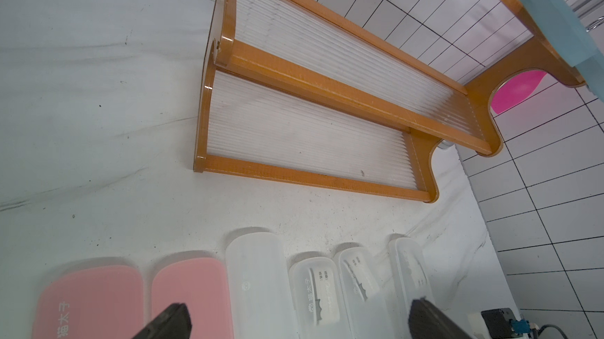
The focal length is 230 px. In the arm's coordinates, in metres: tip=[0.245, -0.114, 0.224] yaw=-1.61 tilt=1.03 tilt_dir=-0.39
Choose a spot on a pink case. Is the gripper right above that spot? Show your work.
Pink case: at (192, 282)
Going straight down, the gripper lands at: (198, 307)
Error right in the image: about -0.010 m
Error up in the image: about 0.022 m
Image right, in the arm's axes = (cos(yaw), sin(yaw)) = (cos(-1.61), sin(-1.61)) = (-0.039, -0.999)
Image up, in the arm's axes = (-sin(yaw), cos(yaw)) = (0.999, -0.039)
Move = error right * image right + error up * image up = -0.010 * (-0.039, -0.999) + 0.022 * (0.999, -0.039) = (0.022, 0.009) m
Goal = tip + move = (0.245, -0.114) + (0.022, 0.009) = (0.267, -0.105) m
Length of the move = sqrt(0.022^2 + 0.009^2) = 0.024 m
Lined up (within 0.02 m)? 0.024 >= 0.02, so no
